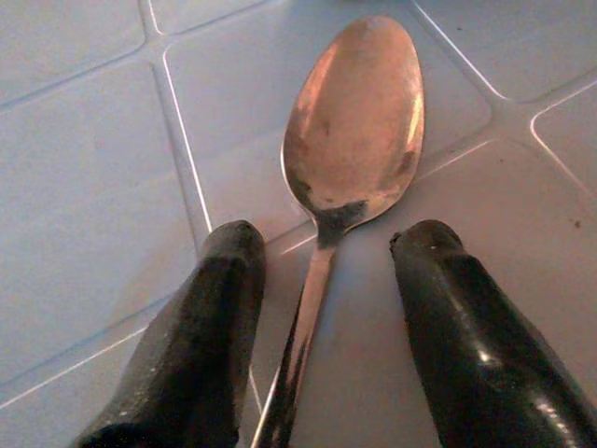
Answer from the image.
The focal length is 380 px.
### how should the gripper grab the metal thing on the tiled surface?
close the fingers gently around its narrow handle, since the metal looks smooth and could slip.

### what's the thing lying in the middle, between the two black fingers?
it's a shiny metal spoon.

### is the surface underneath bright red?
no, it's a pale bluish grey

### quick check: the spot at [422, 285] or the spot at [551, 150] closer to cam?
The spot at [422, 285] is in front.

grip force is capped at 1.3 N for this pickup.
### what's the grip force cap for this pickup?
the grip force is capped at 1.3 N.

### What's the straight distance from the spoon @ [350, 150] over to the spot at [543, 29]?
0.087 meters

